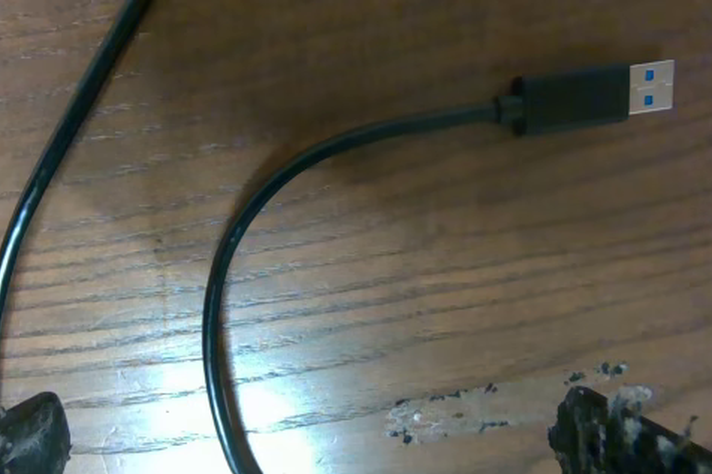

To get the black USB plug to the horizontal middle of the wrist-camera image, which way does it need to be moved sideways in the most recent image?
left
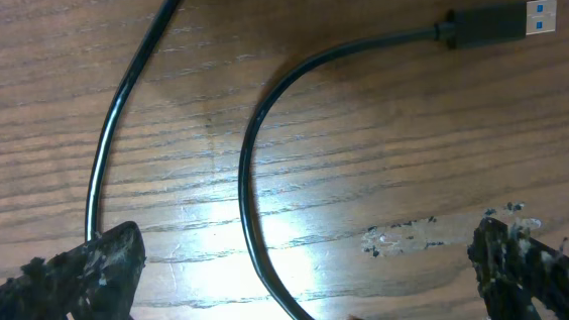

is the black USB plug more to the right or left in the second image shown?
right
